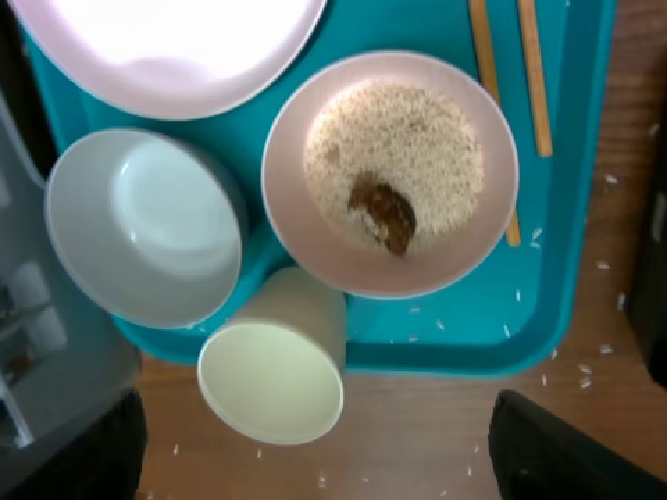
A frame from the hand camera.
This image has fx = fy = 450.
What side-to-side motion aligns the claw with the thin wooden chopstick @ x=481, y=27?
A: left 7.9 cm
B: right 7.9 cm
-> B
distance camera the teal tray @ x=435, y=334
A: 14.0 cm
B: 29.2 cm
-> B
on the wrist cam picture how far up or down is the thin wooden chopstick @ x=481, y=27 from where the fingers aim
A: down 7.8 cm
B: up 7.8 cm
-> B
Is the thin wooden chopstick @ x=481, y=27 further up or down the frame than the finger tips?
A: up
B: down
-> A
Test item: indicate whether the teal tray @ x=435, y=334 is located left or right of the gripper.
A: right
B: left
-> A
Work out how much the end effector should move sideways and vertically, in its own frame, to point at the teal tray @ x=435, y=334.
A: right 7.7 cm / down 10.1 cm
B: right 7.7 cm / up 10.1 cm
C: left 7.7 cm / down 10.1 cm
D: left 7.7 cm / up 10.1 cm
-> A
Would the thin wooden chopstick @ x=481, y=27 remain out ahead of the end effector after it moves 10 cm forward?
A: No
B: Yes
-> B
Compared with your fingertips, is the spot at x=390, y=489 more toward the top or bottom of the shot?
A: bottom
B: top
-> A
